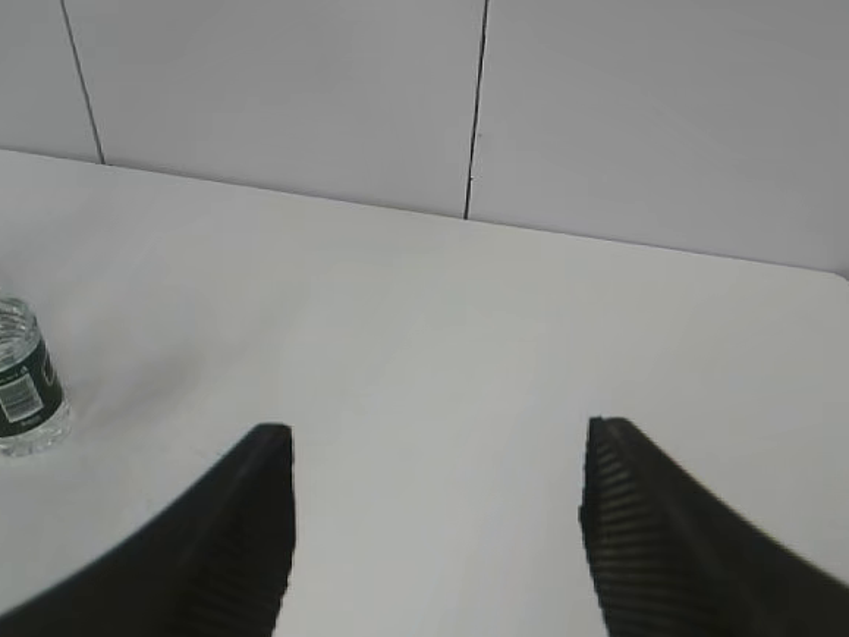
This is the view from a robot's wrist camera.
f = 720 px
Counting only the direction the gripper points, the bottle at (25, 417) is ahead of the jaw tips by 30.0 cm.
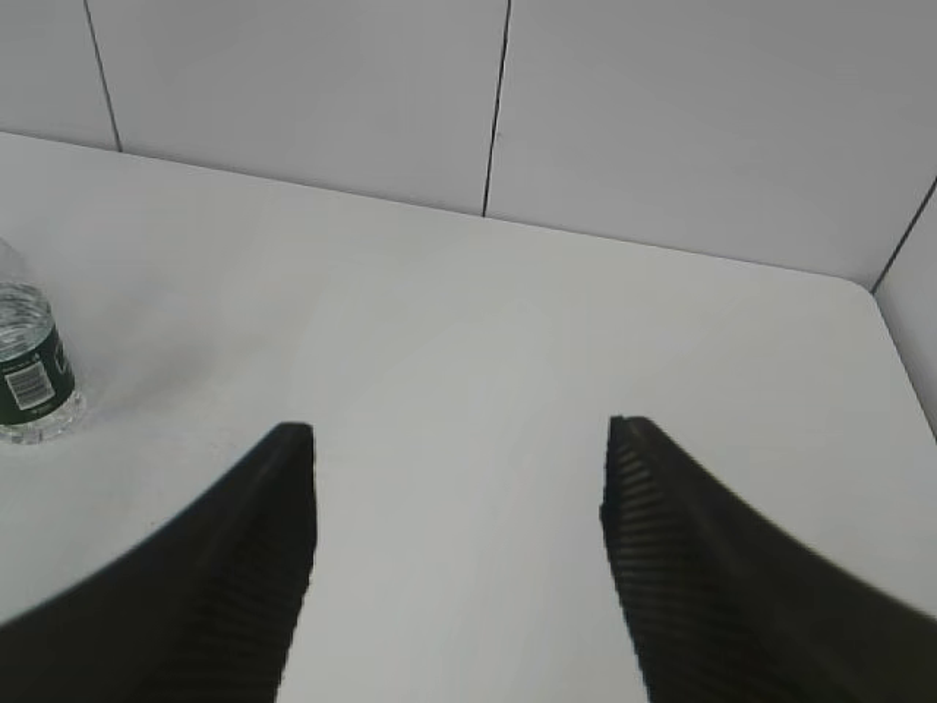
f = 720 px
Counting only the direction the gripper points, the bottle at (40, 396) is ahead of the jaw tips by 30.2 cm.
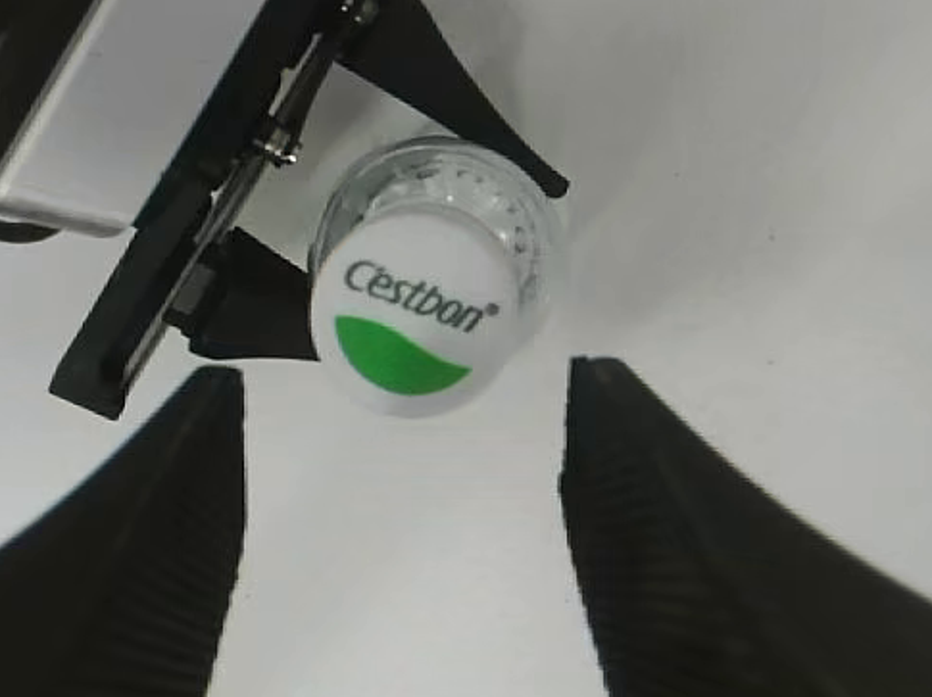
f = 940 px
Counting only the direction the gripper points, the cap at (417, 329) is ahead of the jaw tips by 1.4 cm.
